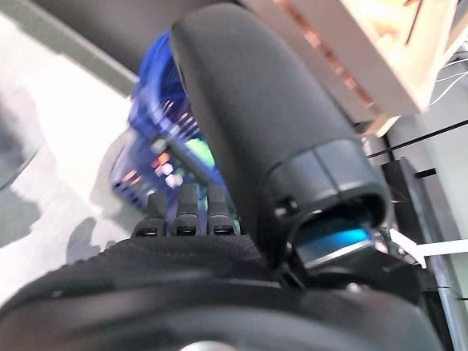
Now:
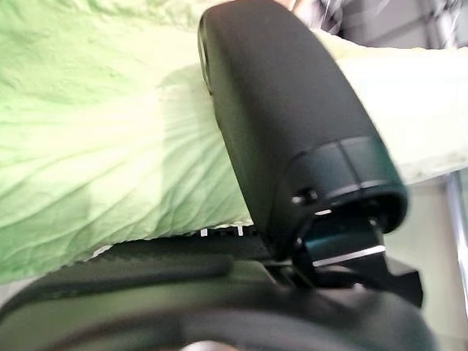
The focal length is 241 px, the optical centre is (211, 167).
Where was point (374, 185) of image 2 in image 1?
on the gripper
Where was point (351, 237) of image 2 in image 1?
on the gripper
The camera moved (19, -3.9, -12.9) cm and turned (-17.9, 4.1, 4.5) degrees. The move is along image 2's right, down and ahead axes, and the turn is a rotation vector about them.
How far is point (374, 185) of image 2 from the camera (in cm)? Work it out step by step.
Same point in image 1: it moves with the camera, so can't triangulate
Depth by eye ≈ 4.6 cm
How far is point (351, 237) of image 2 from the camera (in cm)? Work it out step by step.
Same point in image 1: it moves with the camera, so can't triangulate
Depth by eye ≈ 5.3 cm
